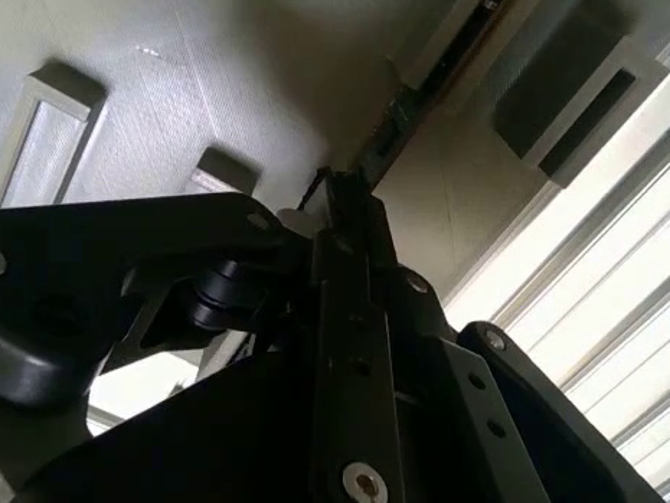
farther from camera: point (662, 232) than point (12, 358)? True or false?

True.

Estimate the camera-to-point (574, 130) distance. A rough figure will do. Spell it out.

Fourteen centimetres.

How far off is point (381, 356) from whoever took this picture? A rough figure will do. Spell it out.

Nine centimetres.

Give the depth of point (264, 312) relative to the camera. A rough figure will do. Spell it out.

Eleven centimetres.

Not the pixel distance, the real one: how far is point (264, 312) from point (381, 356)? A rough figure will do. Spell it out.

Three centimetres.

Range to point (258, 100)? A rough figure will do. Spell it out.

Fifteen centimetres.

